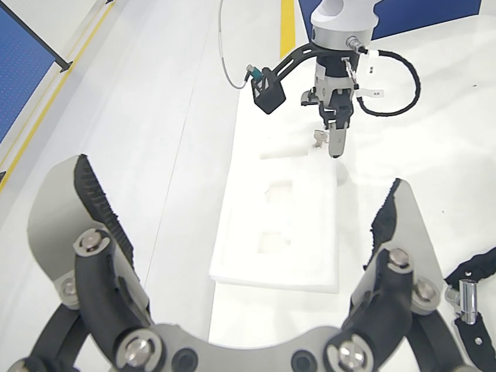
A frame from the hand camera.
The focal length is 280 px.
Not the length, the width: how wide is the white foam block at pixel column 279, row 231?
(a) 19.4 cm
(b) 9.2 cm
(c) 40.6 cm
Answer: (a)
